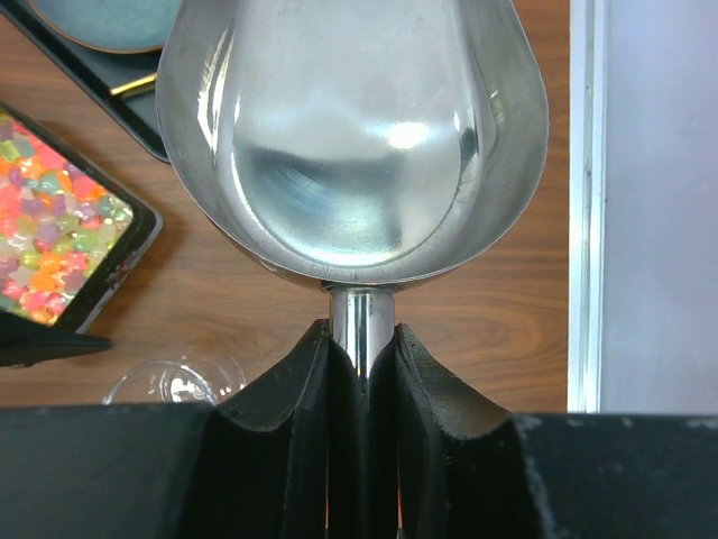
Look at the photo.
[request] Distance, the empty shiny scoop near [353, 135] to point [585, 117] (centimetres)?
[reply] It comes to 39.1 cm.
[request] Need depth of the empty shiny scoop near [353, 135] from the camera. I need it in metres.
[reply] I'd say 0.141 m.
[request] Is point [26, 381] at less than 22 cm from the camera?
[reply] no
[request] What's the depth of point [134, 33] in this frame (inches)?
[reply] I'd say 15.8 in.
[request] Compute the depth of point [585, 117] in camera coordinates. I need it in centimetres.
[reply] Looks like 44.1 cm.
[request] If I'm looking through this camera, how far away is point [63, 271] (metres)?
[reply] Depth: 0.404 m.
